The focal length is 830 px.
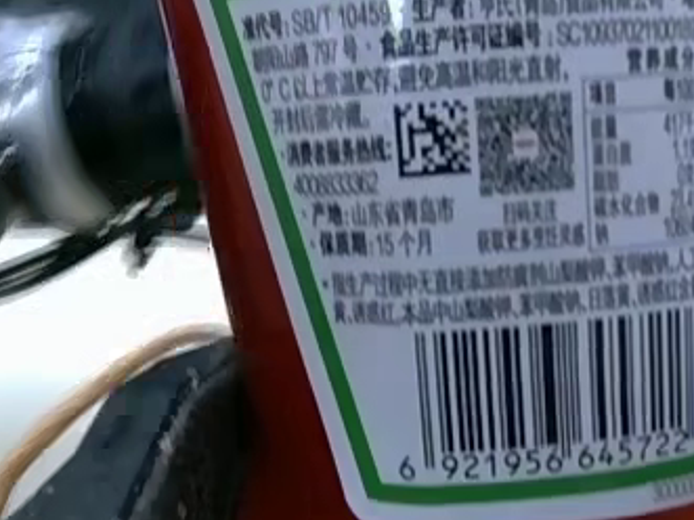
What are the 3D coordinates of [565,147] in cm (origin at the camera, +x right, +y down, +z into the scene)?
(1.7, -0.9, 6.4)

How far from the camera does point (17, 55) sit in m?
0.249

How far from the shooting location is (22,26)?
0.252m

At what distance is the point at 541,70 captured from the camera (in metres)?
0.063

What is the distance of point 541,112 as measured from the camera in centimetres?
6.3

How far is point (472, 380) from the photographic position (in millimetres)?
68

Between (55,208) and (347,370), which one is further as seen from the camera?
(55,208)

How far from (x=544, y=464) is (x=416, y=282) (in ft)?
0.064

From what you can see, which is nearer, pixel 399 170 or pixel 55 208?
pixel 399 170

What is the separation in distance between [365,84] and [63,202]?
216mm

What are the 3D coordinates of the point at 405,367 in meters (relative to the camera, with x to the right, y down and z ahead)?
(0.005, 0.009, 0.069)

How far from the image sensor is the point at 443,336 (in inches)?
2.67

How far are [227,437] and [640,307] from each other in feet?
0.133

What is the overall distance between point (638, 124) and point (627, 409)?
24 mm

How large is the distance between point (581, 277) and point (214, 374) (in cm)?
3.7

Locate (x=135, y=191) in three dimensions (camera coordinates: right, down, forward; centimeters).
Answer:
(-6.4, -2.1, 26.3)

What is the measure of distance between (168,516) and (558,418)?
0.033m

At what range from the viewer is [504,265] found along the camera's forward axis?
0.066 meters

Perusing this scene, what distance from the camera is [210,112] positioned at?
0.073 meters

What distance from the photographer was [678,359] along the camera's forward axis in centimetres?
7.0
